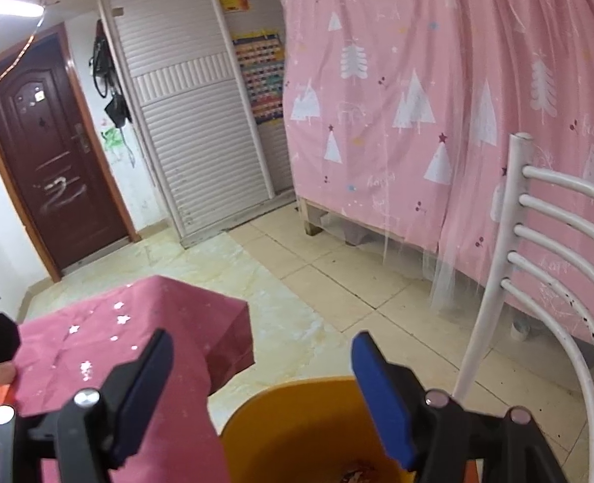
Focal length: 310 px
| the point at (x=481, y=135) depth from viewpoint | 0.83 m |
| the point at (x=301, y=83) depth | 1.47 m |
| the point at (x=306, y=180) depth value | 1.66 m |
| camera proximity the point at (x=318, y=466) vs the point at (x=159, y=172) | the point at (x=318, y=466) |
